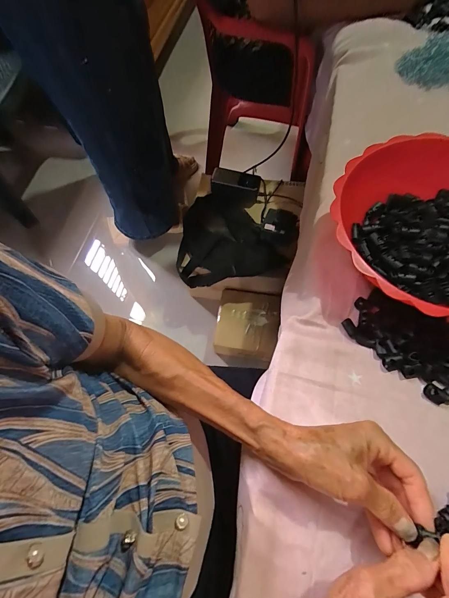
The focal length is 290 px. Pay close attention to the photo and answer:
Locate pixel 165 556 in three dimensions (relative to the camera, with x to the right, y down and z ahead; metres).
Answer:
(-0.052, 0.226, 0.258)

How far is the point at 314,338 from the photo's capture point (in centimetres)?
34.7

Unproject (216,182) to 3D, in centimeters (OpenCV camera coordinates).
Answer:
(-2.3, -32.5, 82.0)

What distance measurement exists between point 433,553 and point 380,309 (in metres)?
0.232

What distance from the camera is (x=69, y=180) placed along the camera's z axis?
115.0 centimetres

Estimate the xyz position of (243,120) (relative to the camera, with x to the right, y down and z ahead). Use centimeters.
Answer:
(8.2, -74.8, 123.2)

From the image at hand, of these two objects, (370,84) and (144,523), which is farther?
(370,84)

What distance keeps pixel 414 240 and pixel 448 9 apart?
66.1cm

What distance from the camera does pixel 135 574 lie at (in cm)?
21.6

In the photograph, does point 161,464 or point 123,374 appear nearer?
point 161,464

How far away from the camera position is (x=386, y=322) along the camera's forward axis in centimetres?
35.0

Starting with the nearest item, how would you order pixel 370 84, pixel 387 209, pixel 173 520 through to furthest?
pixel 173 520 → pixel 387 209 → pixel 370 84

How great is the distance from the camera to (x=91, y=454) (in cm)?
22.4

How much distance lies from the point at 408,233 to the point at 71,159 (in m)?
1.260

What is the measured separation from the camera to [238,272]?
0.734 m

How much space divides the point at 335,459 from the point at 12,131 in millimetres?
1397

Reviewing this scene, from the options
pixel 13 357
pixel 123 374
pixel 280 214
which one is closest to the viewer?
pixel 13 357

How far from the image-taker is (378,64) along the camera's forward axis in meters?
0.577

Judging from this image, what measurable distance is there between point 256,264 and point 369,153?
38.8cm

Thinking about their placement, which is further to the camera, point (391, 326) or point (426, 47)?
point (426, 47)

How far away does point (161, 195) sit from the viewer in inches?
34.66

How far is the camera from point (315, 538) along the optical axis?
0.886ft
